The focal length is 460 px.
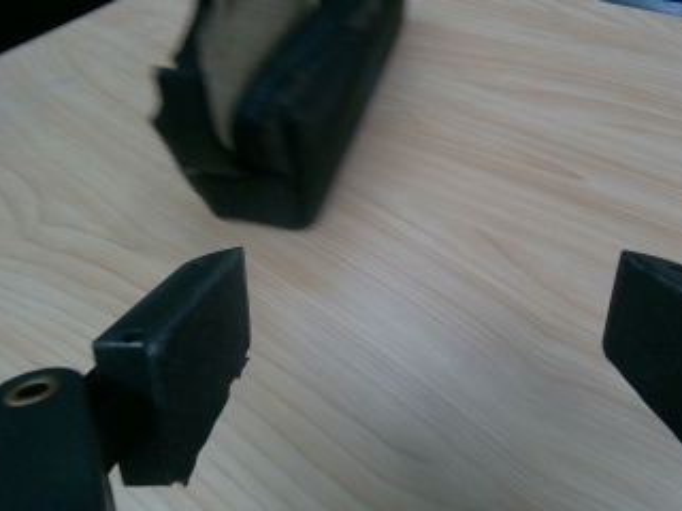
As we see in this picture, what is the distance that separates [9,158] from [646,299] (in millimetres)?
327

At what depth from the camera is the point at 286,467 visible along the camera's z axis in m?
0.153

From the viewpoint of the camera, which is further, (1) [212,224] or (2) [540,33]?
(2) [540,33]

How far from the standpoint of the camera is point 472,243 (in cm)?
20.0

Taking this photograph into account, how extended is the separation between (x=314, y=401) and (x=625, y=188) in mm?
172

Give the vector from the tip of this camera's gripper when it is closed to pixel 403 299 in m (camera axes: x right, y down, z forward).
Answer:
(0.007, 0.011, 0.076)

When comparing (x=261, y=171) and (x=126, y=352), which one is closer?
(x=126, y=352)

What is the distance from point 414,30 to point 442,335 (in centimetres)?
24.2

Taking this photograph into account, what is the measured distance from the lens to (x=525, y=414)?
0.152 meters

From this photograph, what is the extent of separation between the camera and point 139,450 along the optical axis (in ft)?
0.224

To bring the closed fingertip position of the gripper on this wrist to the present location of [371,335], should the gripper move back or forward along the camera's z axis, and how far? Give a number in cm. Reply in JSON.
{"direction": "forward", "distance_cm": 6.8}

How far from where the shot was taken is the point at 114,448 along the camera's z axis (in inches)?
2.66

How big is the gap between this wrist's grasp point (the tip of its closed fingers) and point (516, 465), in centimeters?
7.7

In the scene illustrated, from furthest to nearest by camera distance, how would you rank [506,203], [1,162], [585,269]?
[1,162]
[506,203]
[585,269]

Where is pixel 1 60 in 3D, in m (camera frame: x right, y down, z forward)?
(-0.252, -0.145, 0.366)

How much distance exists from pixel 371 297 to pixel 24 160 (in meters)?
0.226

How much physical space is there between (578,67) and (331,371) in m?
0.243

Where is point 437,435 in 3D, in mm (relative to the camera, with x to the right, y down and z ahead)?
(32, 60, 152)

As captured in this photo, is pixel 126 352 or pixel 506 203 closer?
pixel 126 352

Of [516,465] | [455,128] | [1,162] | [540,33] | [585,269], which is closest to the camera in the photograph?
[516,465]

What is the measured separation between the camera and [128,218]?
239 millimetres

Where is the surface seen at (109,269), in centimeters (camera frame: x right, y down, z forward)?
(-10.4, 0.6, 21.9)

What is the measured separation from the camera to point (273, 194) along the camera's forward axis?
0.649ft

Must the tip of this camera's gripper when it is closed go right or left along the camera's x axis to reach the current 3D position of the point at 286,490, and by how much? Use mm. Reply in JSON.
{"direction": "left", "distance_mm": 36}

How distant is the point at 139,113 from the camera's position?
29.8cm

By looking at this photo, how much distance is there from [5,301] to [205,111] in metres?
0.133

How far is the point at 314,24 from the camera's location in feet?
0.666
